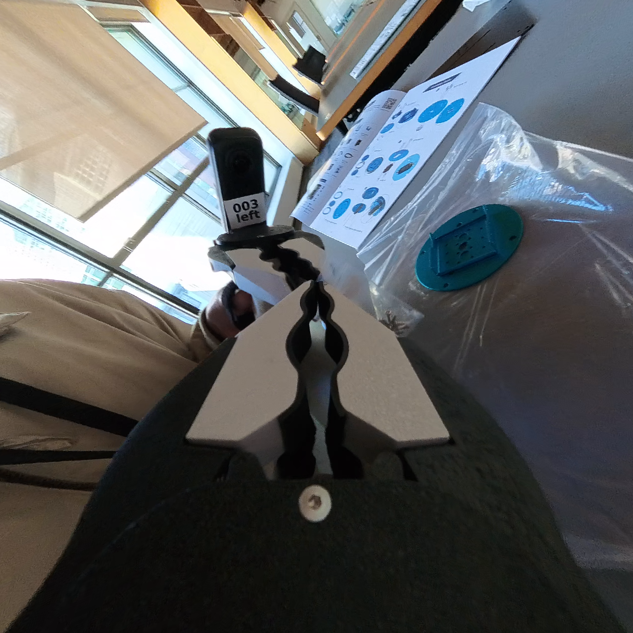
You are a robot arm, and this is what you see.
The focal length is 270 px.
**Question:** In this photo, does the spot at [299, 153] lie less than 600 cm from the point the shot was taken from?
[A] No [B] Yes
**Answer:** B

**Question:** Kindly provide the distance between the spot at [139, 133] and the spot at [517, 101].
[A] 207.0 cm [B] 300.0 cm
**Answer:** B

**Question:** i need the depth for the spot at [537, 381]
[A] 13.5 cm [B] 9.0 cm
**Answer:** A

